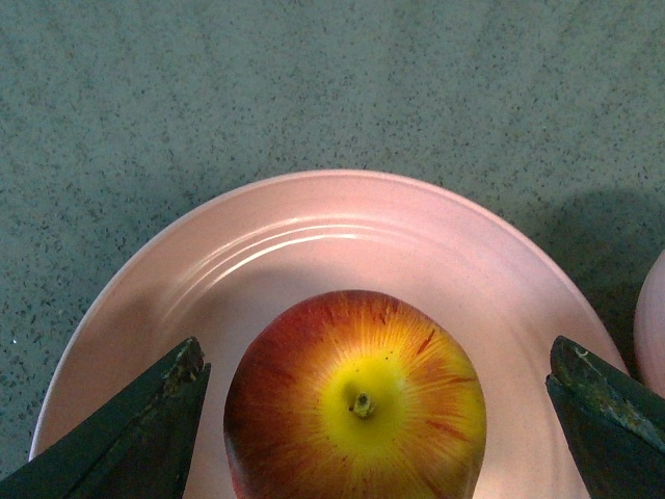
If the gripper moves 4.5 cm in the direction it points, is it still short of the plate at (312,234), or not?
yes
Quick one: gripper-relative move to the apple at (354,400), all three components in cm? Tell me briefly.
Move 0.4 cm to the left, 0.7 cm down and 1.2 cm back.
How much lateral travel brings the tool tip in line with the plate at (312,234) in cm? Tell me briefly.
It's 1.8 cm to the left.
